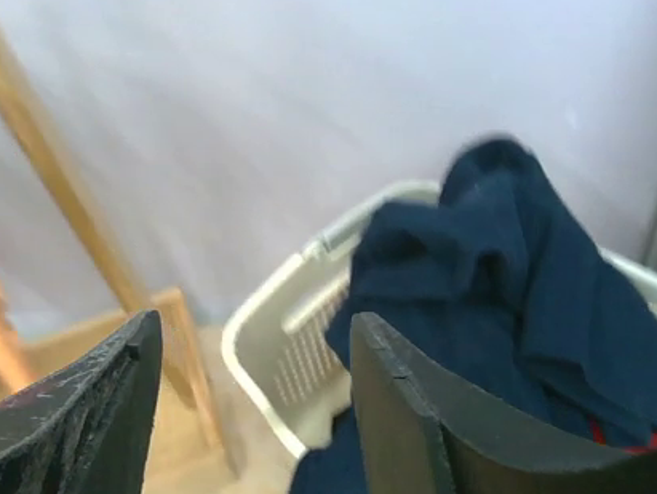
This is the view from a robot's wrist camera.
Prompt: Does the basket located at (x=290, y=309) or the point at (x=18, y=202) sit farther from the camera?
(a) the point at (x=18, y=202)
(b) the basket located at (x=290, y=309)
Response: (a)

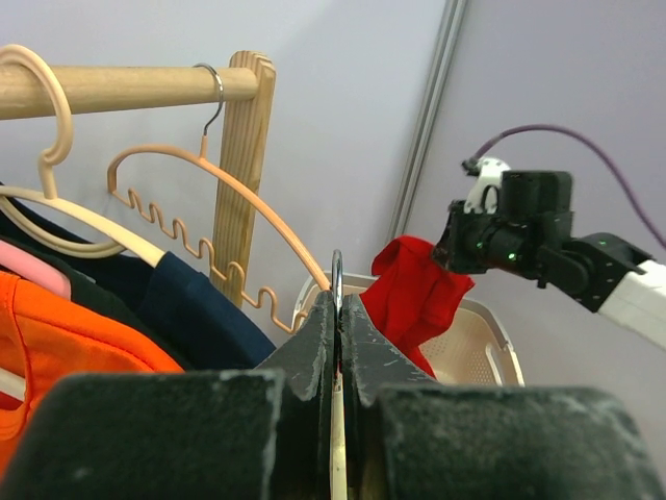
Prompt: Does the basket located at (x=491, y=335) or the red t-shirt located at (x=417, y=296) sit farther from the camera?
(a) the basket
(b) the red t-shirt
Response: (a)

